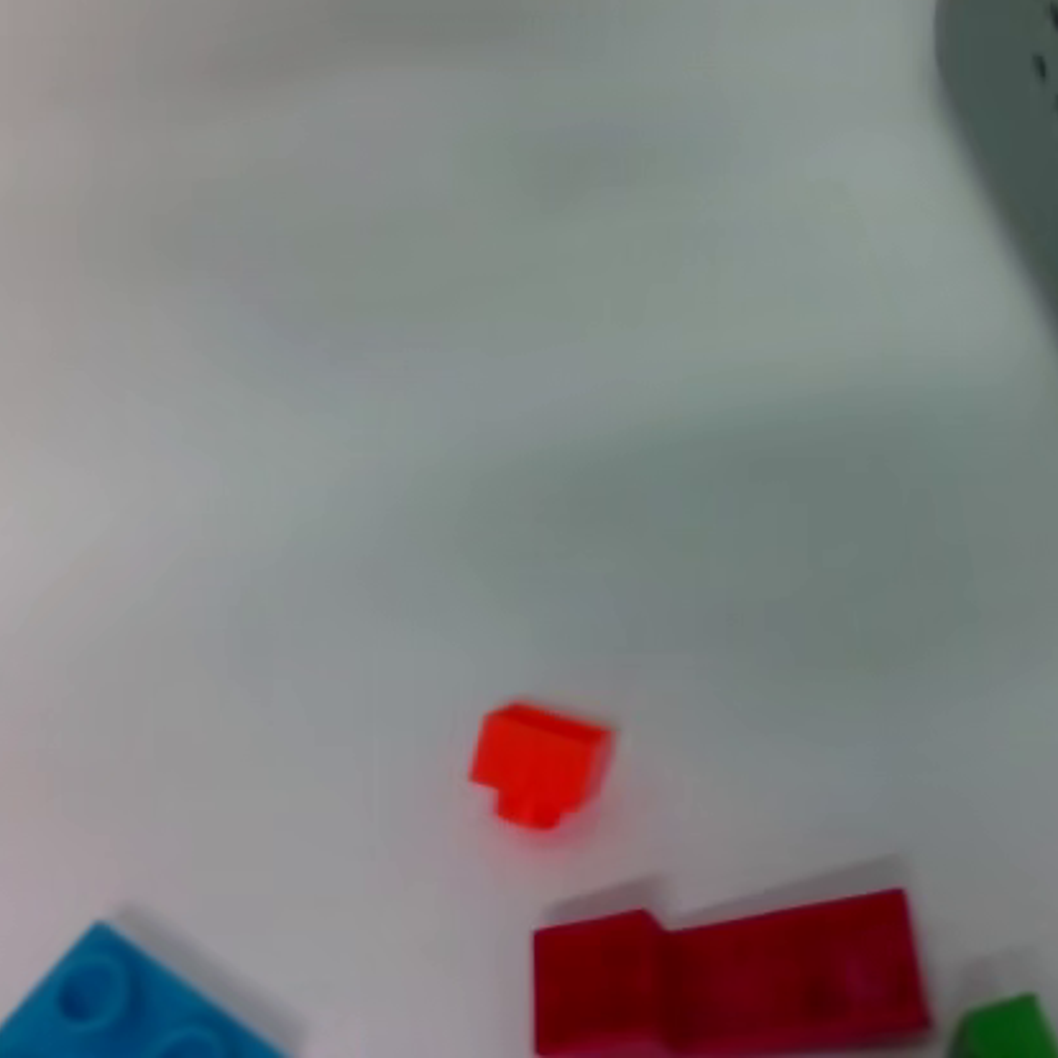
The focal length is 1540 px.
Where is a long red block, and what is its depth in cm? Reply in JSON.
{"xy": [816, 974], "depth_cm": 19.5}
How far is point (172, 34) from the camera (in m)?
0.31
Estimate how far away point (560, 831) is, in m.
0.21
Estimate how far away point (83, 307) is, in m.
0.27
